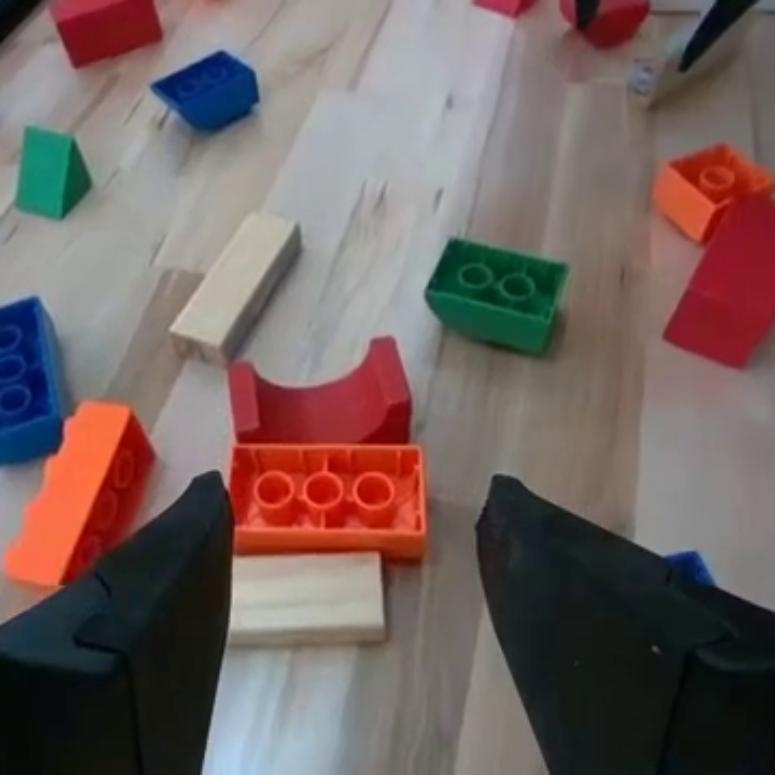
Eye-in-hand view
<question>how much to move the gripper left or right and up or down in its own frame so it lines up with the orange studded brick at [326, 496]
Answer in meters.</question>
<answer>Right: 0.002 meters, down: 0.054 meters</answer>
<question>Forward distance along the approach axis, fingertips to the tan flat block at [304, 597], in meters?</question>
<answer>0.080 meters</answer>
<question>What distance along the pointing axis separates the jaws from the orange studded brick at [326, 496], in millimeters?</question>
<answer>107 millimeters</answer>
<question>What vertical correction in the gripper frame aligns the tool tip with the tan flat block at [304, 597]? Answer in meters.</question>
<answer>Down: 0.074 meters</answer>
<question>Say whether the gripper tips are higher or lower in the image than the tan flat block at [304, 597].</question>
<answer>Higher</answer>
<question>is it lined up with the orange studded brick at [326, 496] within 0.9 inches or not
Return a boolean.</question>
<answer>False</answer>
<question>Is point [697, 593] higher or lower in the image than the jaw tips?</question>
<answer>Lower</answer>
